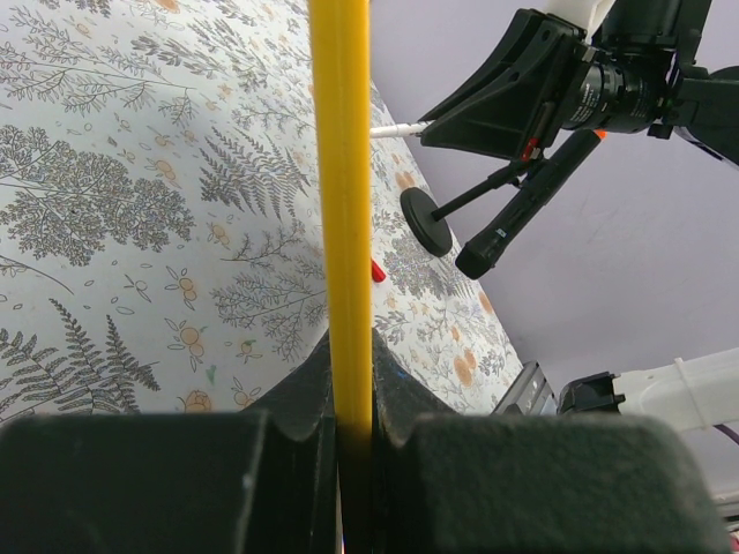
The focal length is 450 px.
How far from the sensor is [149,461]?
33 millimetres

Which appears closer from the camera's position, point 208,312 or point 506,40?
point 208,312

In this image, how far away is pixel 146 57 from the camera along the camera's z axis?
1.204 ft

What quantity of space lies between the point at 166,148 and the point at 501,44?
0.271m

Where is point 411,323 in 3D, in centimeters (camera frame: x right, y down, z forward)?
(5.8, 4.8, 51.5)

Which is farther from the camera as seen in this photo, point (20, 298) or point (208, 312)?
point (208, 312)

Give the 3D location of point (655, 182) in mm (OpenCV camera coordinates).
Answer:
(447, -149, 680)

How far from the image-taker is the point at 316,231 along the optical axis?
449mm

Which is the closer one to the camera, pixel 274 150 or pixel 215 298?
pixel 215 298

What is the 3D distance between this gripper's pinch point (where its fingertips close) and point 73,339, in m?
0.162

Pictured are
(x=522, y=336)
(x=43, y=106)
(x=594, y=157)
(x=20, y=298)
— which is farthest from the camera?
(x=522, y=336)

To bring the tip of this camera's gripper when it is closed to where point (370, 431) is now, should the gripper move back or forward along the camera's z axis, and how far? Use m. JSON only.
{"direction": "back", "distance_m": 0.064}

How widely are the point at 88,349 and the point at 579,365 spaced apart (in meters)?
0.747

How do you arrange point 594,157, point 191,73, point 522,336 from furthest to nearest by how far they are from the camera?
point 522,336 > point 594,157 > point 191,73

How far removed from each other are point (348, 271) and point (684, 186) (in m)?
0.777

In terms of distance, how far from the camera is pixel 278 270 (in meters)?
0.375

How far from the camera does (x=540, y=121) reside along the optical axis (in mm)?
351

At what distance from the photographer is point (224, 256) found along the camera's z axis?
33.3 cm

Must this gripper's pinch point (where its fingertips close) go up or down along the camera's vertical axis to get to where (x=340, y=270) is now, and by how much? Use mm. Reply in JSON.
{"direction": "up", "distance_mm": 20}

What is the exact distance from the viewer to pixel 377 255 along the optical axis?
52.6 centimetres

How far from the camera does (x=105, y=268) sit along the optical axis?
0.256 metres

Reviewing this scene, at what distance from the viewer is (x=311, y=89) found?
1.950 feet

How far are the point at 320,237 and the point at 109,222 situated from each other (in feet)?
0.688

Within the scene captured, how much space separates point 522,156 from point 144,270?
296mm

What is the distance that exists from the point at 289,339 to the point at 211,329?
6.9 cm

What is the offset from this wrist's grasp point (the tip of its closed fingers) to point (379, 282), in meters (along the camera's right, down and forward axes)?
(0.022, -0.017, 0.347)

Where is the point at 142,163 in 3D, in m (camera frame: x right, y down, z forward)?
(-0.152, -0.082, 0.313)
